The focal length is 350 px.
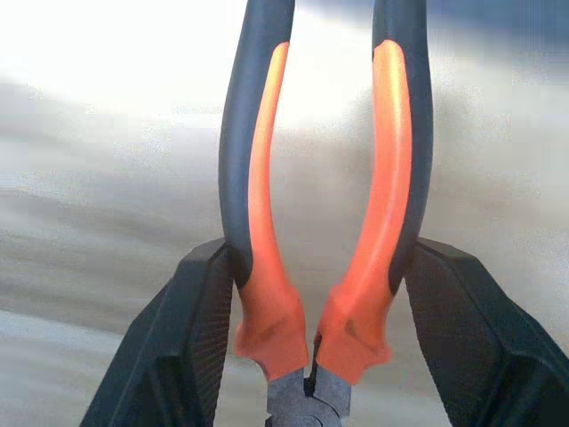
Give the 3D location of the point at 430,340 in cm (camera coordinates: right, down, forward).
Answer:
(3.5, 2.9, 8.0)

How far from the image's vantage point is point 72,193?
173 mm

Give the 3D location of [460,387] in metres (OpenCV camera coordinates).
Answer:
(0.036, 0.035, 0.069)

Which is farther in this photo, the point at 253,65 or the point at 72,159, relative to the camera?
the point at 72,159

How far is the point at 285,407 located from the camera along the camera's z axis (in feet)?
0.29

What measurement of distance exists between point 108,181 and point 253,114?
0.413ft

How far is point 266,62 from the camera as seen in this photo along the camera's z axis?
75mm

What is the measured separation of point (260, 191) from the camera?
0.255 ft

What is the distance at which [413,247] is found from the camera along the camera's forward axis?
0.272ft

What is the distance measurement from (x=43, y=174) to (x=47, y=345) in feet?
0.28

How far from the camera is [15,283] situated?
0.17 metres

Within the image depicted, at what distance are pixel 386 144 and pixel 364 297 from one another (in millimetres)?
35

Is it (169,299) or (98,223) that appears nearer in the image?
(169,299)

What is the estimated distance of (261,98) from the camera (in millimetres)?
75

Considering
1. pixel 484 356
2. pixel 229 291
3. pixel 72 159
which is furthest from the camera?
pixel 72 159

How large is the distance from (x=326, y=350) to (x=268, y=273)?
0.02 metres

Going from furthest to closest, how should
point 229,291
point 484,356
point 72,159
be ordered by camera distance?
point 72,159, point 229,291, point 484,356

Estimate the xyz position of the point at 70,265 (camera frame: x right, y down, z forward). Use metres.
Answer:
(-0.104, 0.026, 0.172)

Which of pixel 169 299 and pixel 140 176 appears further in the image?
pixel 140 176

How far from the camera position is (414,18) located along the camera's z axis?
73 millimetres

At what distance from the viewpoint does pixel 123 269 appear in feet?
0.57

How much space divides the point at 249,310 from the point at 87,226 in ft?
0.41
